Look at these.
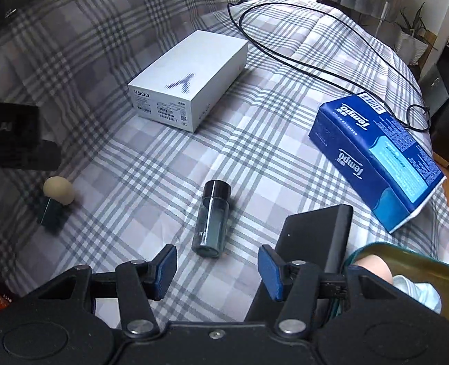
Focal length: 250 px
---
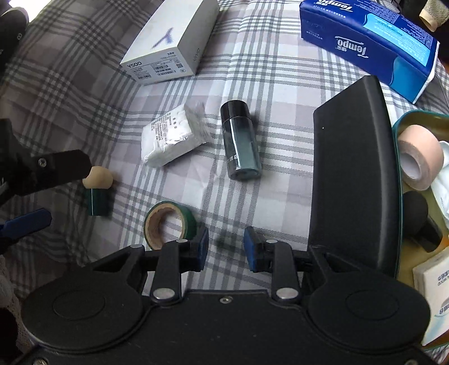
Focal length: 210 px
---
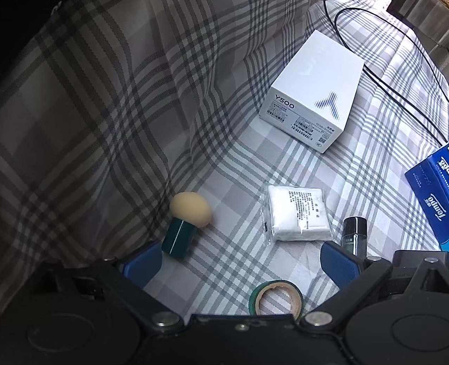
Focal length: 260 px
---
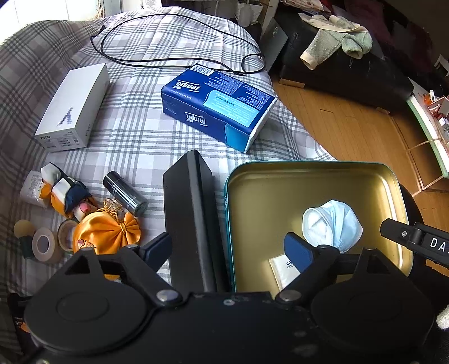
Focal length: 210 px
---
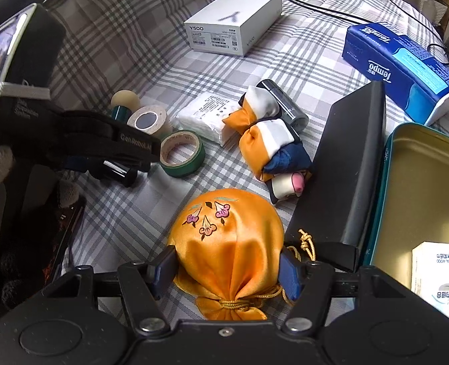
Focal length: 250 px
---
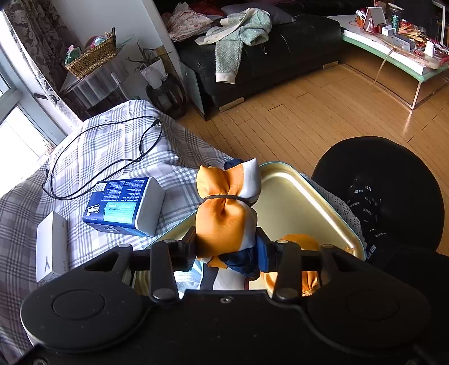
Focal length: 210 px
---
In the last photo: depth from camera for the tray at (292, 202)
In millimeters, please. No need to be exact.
292 millimeters
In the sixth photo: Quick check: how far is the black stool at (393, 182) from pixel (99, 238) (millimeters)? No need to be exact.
652 millimeters
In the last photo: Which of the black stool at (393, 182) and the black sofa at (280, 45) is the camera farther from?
The black sofa
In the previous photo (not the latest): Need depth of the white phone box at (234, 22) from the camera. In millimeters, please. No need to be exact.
287 millimeters
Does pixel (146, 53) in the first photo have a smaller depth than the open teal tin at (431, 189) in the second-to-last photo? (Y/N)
N
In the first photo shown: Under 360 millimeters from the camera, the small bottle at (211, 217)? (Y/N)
Y
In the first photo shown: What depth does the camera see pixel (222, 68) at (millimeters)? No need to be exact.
312 millimeters
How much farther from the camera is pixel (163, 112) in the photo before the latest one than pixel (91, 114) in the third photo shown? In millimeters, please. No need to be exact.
124 millimeters
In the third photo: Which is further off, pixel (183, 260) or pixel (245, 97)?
Pixel (245, 97)
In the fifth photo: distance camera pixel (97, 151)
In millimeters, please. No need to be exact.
136 millimeters
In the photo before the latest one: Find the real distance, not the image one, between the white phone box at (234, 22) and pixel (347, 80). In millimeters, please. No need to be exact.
168 millimeters
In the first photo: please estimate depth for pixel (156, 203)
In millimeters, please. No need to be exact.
257 millimeters
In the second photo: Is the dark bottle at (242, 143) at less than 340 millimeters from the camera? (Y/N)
Y
